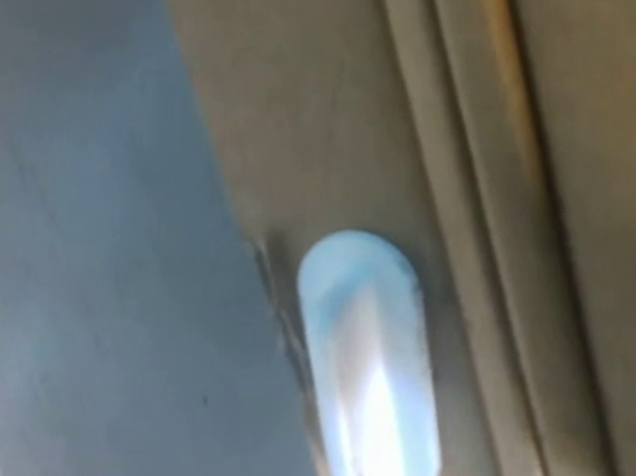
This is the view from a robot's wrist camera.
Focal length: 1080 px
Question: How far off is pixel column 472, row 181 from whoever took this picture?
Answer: Roughly 115 mm.

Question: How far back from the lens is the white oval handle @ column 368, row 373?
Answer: Approximately 126 mm.

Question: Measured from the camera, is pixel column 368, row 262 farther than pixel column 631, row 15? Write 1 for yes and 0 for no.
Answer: 1

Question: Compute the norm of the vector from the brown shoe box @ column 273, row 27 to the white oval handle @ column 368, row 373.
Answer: Roughly 41 mm.

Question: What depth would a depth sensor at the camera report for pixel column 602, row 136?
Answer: I'd estimate 108 mm.

